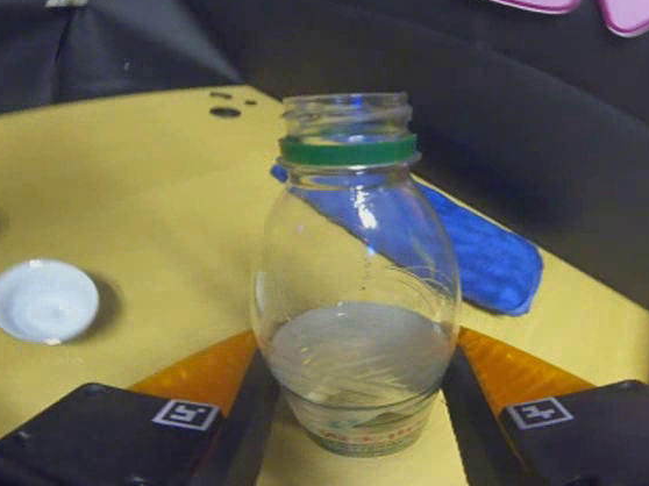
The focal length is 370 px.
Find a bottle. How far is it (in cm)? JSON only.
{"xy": [354, 306], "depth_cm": 9.0}
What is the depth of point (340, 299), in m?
0.09
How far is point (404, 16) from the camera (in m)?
0.41
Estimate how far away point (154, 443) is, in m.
0.05
